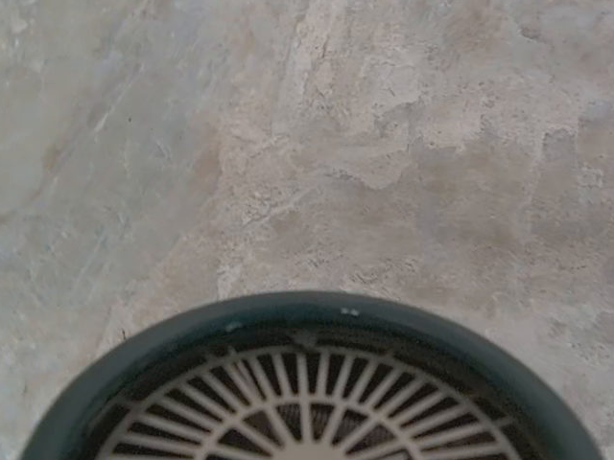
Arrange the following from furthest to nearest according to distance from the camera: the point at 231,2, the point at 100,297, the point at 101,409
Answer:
the point at 231,2, the point at 100,297, the point at 101,409

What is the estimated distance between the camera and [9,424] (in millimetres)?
274

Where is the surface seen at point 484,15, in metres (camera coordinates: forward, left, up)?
(0.343, -0.097, 0.110)

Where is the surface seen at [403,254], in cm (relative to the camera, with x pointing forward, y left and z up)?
(30.3, -4.5, -1.0)

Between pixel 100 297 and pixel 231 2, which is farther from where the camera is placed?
pixel 231 2

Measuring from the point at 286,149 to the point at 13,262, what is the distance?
0.132 meters

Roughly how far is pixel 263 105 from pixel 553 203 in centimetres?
15.1

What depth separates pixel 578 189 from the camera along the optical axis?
12.47 inches

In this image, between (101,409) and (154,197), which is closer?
(101,409)

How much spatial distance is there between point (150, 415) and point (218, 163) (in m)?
0.236

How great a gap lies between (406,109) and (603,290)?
125mm

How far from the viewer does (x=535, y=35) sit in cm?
34.1

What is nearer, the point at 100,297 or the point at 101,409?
the point at 101,409

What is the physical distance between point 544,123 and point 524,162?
0.99 inches

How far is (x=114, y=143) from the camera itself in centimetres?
31.0

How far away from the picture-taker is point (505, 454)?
77mm

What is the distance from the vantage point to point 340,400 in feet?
0.277

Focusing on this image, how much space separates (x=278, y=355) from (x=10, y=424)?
0.227 meters

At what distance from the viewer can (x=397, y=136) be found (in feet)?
1.047

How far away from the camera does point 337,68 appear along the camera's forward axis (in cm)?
32.8

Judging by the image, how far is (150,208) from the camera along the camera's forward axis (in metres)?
0.302

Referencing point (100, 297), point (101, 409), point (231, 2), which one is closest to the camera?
point (101, 409)

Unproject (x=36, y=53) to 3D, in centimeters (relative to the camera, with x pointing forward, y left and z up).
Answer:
(32.1, 13.5, 8.4)
